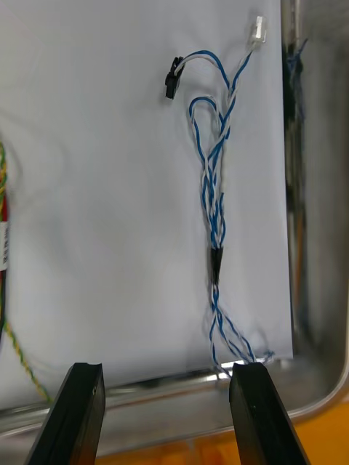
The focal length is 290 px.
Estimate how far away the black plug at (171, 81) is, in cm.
10.8
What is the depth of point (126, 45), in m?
0.107
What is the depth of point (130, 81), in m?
0.111
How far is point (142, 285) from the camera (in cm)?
14.4
